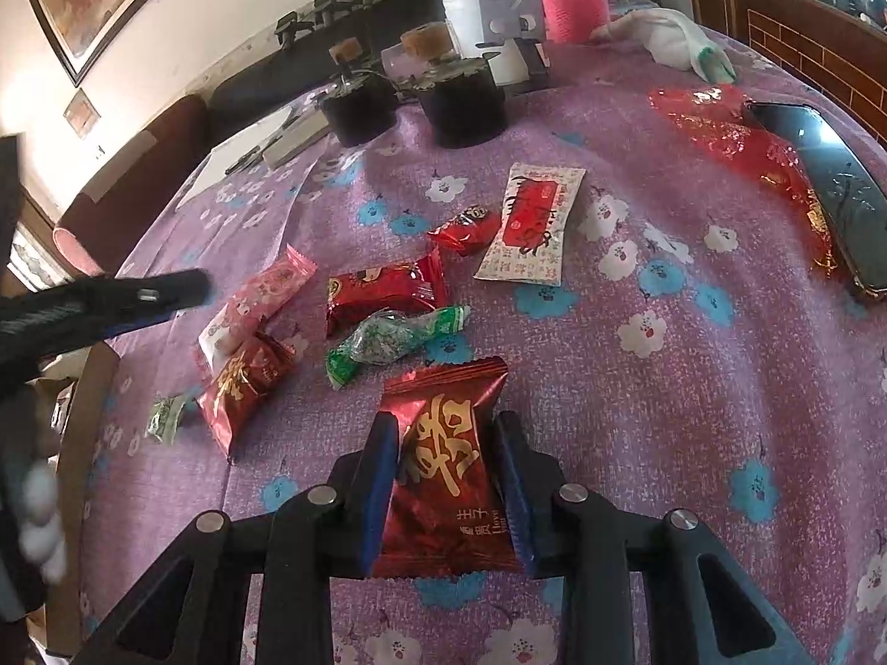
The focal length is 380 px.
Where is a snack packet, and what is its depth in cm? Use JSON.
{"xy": [446, 469], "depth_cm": 10.4}
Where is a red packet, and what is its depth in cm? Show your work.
Pixel: (385, 293)
Edge pixels: (326, 307), (444, 275)
Apparent size = √((444 − 326)² + (307 − 275)²) = 122 px
Actual size ≈ 5.8 cm
Depth = focal length × actual size ÷ apparent size = 380 × 5.8 ÷ 122 = 18.1 cm
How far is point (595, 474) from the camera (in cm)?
10.8
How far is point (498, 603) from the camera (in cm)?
9.4
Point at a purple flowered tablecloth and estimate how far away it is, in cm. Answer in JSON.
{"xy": [678, 395], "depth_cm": 11.0}
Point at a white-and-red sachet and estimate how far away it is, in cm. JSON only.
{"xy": [533, 222], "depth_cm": 16.5}
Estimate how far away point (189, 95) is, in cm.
133.4
